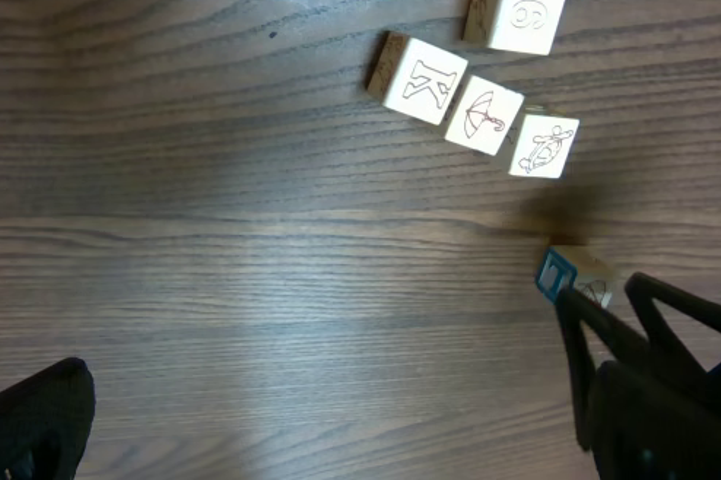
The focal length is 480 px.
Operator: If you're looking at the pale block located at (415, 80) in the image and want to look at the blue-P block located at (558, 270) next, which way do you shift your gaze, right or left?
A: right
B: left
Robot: A
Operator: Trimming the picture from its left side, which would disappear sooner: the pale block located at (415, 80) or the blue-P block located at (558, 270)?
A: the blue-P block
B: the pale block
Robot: B
